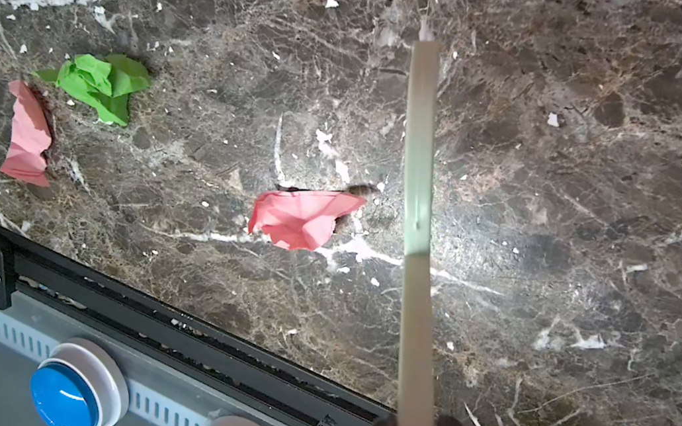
**Camera-to-pixel (223,266) range?
(a) 1.71 meters (b) 0.37 meters (c) 0.80 meters**
b

**Camera-to-pixel (30,362) range?
(a) 0.52 meters (b) 0.94 meters (c) 0.16 meters (d) 0.29 meters**
a

**Camera-to-pixel (574,387) range?
(a) 0.28 meters (b) 0.40 meters (c) 0.19 meters (d) 0.13 meters**
a

**Camera-to-pixel (20,35) range?
(a) 0.69 meters (b) 0.39 meters**
b

**Camera-to-pixel (647,364) range?
(a) 0.60 meters (b) 0.16 meters (c) 0.39 meters (d) 0.25 meters**
d

**Camera-to-pixel (47,280) range?
(a) 0.87 meters (b) 0.47 meters (c) 0.25 meters (d) 1.62 meters**
b

**I want to know how far pixel (309,365) is from the camera.
(a) 0.12 meters (b) 0.37 meters (c) 0.21 meters (d) 0.07 meters**
b

**what's the real distance pixel (20,35) to pixel (30,362)
(a) 0.44 meters (b) 0.31 meters**
b

